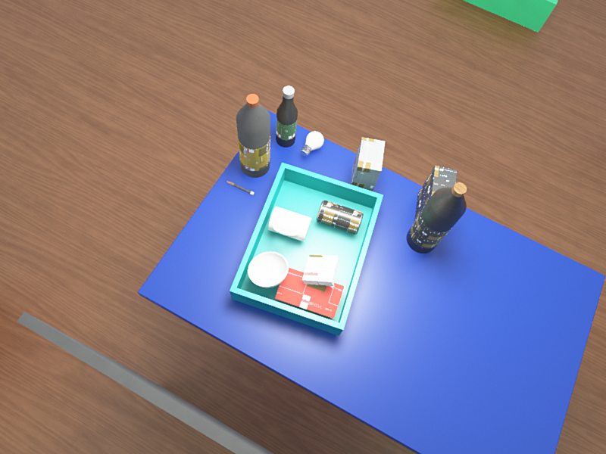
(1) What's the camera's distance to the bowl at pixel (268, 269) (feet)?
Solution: 4.3 feet
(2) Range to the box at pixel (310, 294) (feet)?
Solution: 4.2 feet
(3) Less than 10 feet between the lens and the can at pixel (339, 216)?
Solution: yes
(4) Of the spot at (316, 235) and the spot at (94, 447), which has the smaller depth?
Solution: the spot at (316, 235)
